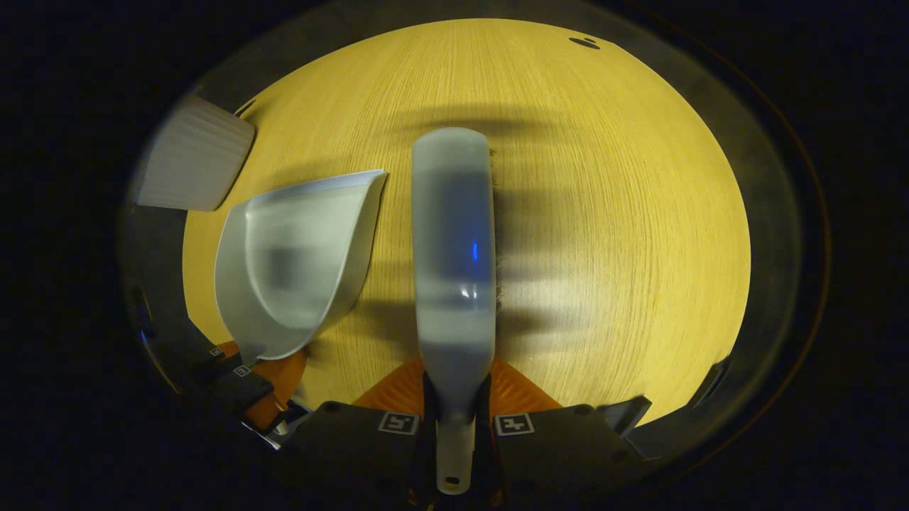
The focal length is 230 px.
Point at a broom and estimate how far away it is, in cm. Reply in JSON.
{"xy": [454, 255], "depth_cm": 9.8}
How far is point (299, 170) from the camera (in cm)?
17.4
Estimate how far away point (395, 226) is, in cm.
15.5
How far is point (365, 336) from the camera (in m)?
0.155
